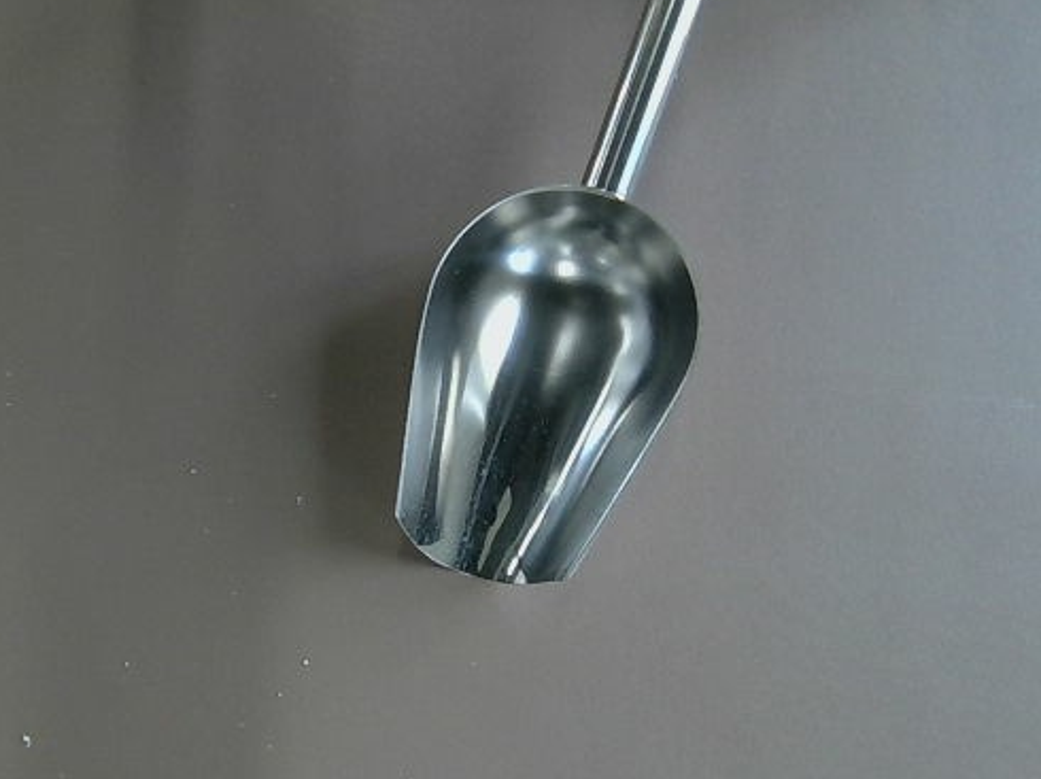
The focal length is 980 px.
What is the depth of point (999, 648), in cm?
37.7
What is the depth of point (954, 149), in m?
0.385
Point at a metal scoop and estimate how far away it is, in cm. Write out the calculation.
Location: (559, 325)
Opposite edges: (453, 243), (692, 291)
Size in the image = √((692 − 453)² + (291 − 243)²) = 244 px
Real size ≈ 8.5 cm
Distance = focal length × real size / size in the image = 980 × 8.5 / 244 = 34.1 cm
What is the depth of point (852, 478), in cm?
38.1
